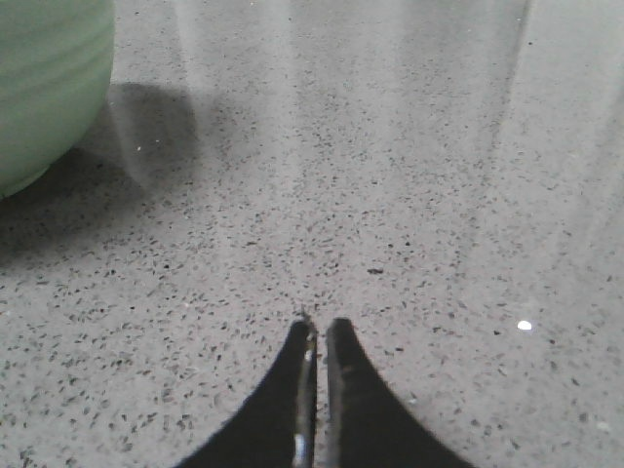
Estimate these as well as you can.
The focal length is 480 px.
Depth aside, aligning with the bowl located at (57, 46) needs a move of 97 millimeters left and 70 millimeters up.
